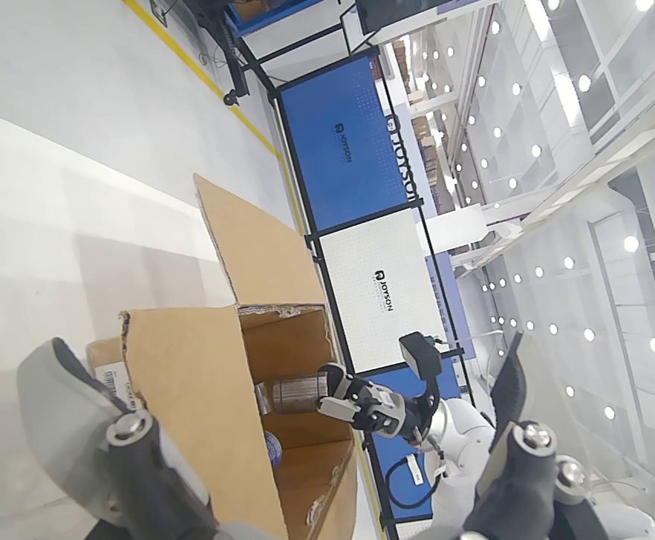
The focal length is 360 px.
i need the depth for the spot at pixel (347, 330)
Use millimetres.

3361 mm.

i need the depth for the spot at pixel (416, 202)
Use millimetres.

3261 mm.

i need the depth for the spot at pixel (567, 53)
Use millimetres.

4363 mm.

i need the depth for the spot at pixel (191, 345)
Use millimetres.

221 mm.

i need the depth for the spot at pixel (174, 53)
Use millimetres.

2159 mm.

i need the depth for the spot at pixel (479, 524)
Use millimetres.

58 mm.

